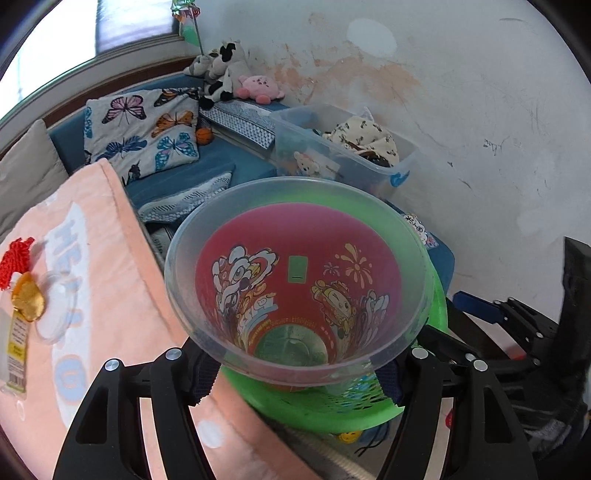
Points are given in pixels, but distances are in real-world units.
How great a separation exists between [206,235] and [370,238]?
0.076 metres

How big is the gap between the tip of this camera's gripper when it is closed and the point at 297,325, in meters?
0.032

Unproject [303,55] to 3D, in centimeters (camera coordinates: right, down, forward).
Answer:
(3.4, -82.0, 69.2)

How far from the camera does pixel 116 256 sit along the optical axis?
203mm

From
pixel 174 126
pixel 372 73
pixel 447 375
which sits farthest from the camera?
pixel 174 126

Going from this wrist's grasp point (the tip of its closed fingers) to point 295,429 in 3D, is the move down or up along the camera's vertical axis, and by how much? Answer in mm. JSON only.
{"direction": "down", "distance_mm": 107}

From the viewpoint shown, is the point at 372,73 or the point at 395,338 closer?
the point at 395,338

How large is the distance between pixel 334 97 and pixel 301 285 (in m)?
0.883

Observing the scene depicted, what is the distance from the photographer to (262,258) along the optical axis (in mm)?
120

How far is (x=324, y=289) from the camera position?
135 mm

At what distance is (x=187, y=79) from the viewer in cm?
84.2

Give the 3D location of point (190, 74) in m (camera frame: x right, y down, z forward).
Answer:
(-0.552, -0.936, 0.838)

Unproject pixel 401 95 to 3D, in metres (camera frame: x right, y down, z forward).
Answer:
(0.354, -0.518, 0.565)

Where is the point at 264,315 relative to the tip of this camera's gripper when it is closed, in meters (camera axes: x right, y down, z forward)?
(-0.020, 0.007, 0.015)

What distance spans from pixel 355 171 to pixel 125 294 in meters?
0.562

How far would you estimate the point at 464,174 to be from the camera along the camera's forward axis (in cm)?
56.1

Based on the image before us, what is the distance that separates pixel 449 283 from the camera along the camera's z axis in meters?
0.651

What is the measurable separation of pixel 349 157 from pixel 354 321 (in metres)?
0.486

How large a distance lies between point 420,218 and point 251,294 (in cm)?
83.8

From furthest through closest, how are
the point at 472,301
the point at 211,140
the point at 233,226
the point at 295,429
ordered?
1. the point at 211,140
2. the point at 472,301
3. the point at 295,429
4. the point at 233,226

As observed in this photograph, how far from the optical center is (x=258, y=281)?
127 mm

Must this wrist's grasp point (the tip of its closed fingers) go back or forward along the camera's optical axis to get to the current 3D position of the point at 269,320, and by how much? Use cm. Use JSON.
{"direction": "forward", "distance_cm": 1.9}

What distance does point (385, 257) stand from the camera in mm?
101

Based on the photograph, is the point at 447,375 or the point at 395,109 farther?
the point at 395,109

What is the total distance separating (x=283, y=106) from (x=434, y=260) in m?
0.873

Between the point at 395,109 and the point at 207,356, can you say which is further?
the point at 395,109

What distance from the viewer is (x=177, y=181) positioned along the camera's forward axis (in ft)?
2.502
